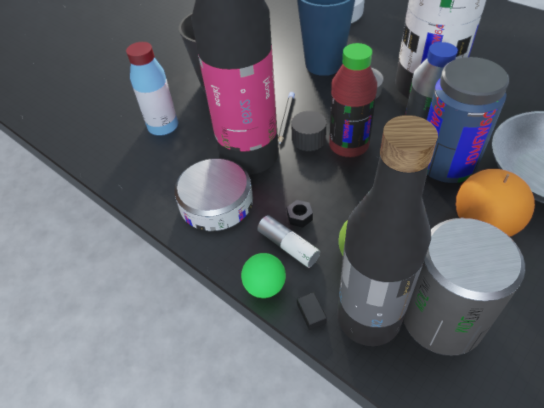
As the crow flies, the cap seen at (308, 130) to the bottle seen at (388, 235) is 11.4 inches.
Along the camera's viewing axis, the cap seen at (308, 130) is 22.5 inches out.
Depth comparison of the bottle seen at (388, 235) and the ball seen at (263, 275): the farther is the ball.
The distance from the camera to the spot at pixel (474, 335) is 14.9 inches.
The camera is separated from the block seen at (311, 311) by 17.1 inches.
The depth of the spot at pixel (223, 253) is 19.6 inches.
